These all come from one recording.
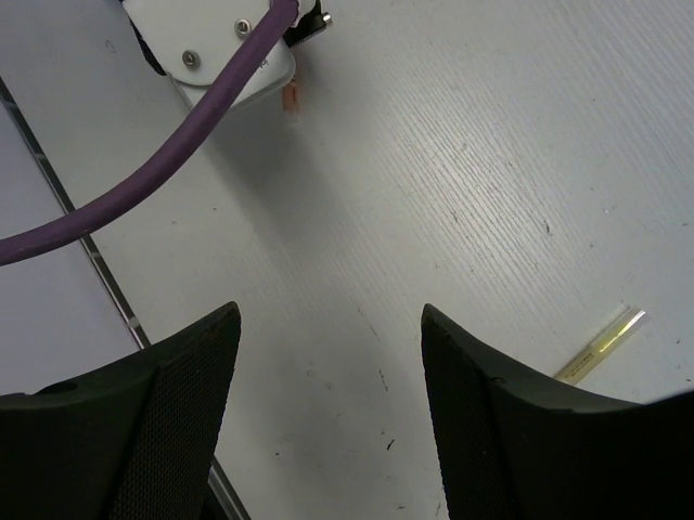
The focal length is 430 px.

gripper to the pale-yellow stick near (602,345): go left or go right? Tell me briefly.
Looks like right.
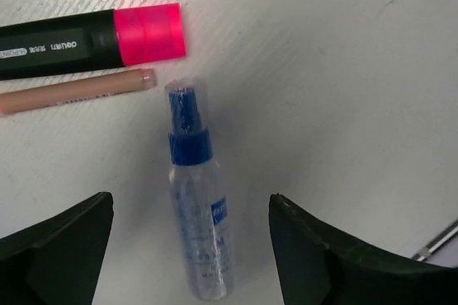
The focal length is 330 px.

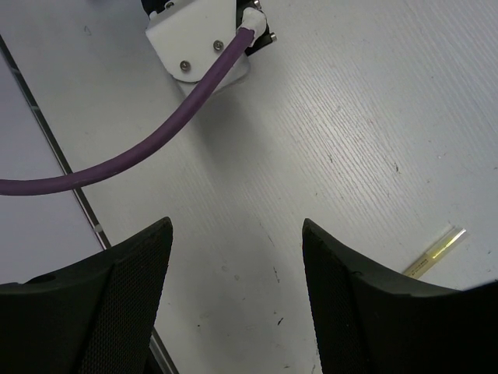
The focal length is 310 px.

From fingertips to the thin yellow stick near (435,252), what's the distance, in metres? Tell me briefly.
0.22 meters from the fingertips.
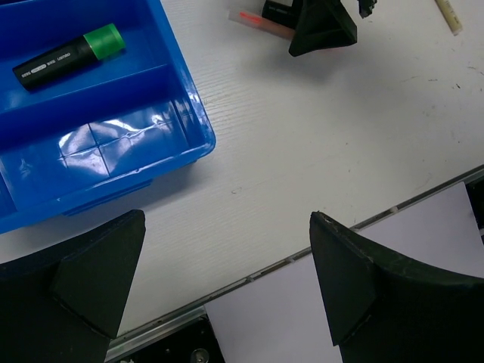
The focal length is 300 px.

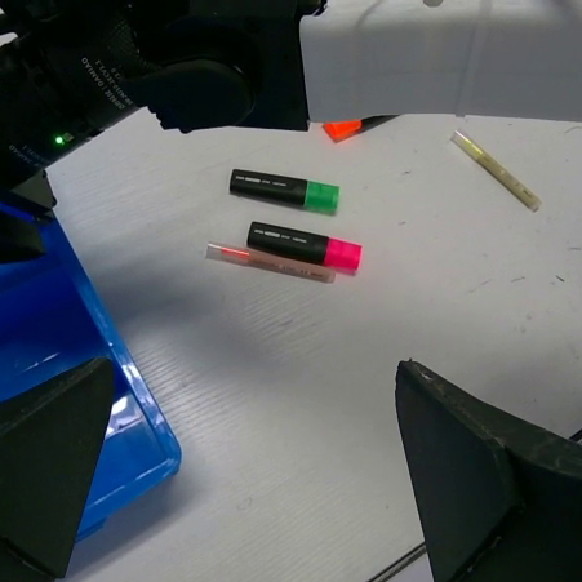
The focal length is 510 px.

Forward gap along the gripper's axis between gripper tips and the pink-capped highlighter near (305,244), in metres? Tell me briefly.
It's 0.26 meters.
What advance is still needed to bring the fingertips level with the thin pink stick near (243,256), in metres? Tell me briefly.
0.25 meters from the fingertips.
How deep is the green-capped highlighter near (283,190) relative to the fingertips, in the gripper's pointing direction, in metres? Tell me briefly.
0.31 meters forward.
